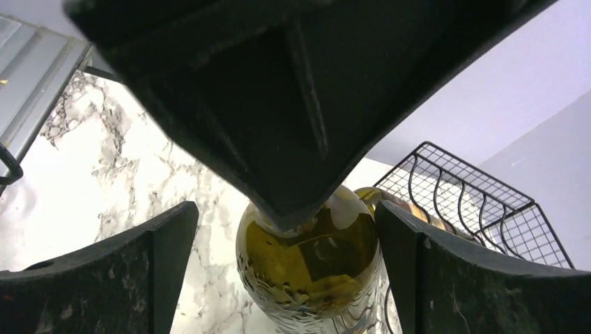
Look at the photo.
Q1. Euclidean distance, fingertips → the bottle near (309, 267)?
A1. 3.8 cm

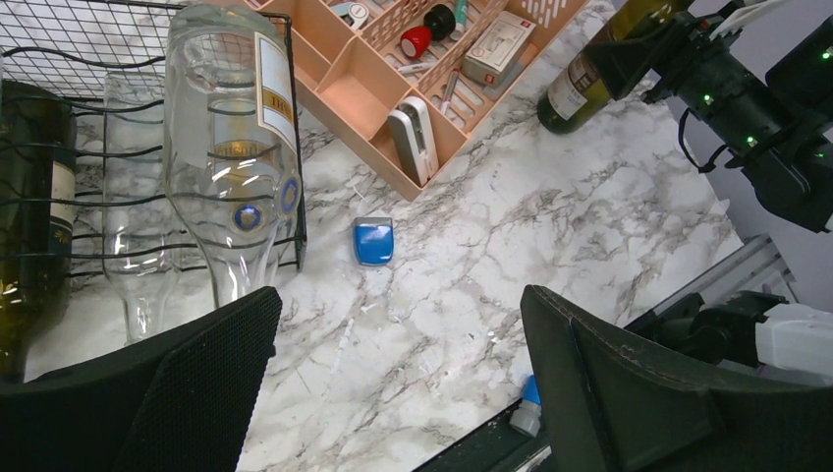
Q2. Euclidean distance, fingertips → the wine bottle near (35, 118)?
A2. 39.8 cm

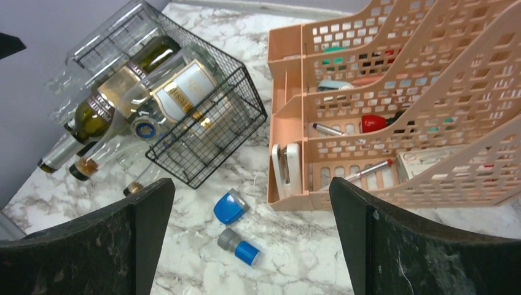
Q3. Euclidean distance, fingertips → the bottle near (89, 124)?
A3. 38.0 cm

